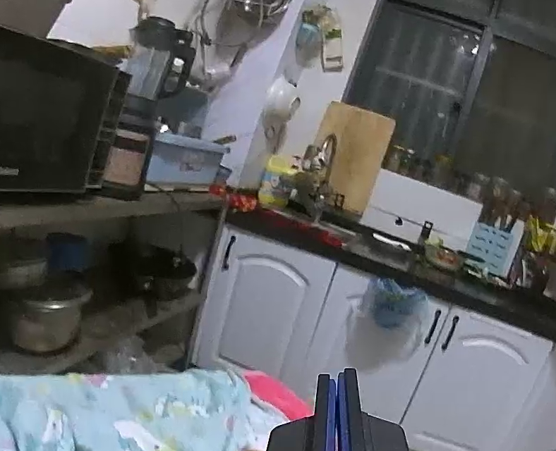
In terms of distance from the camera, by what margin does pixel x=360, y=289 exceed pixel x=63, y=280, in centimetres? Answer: 47.5
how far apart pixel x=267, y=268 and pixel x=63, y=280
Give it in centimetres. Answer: 74.4
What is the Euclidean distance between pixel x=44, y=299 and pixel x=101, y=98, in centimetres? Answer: 42.7
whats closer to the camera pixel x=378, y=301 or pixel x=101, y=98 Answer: pixel x=101, y=98
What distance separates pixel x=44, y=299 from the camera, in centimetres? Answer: 82.4
